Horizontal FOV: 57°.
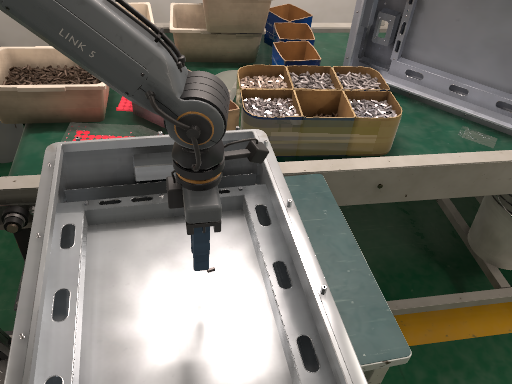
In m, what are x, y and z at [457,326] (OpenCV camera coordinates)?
(0.776, 0.518, 1.797)

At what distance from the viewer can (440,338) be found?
1752 mm

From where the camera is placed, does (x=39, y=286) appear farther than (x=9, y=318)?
No

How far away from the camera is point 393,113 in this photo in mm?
1190

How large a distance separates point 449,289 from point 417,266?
0.510ft

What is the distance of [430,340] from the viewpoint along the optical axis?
1.743 meters

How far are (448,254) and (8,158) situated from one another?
2137mm

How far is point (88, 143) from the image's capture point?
84.4cm

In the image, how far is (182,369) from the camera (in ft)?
2.314

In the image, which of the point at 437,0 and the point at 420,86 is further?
the point at 420,86

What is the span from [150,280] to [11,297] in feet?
3.959

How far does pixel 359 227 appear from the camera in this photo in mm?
2160

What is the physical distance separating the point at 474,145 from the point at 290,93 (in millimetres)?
536

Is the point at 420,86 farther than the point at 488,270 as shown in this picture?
No

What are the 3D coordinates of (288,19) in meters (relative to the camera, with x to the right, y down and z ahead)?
(0.118, -0.627, 1.697)

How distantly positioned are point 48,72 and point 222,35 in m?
0.529

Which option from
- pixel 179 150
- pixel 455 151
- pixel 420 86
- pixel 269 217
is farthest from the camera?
pixel 420 86

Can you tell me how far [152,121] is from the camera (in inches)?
49.56

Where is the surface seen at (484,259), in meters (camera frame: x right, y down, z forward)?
(0.896, 0.265, 1.830)

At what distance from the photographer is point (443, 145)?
128.0 centimetres

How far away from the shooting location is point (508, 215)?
5.447ft

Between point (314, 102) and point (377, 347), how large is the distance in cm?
69.0

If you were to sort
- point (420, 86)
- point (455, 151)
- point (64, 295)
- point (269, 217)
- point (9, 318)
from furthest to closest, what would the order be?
point (9, 318) > point (420, 86) > point (455, 151) > point (269, 217) > point (64, 295)
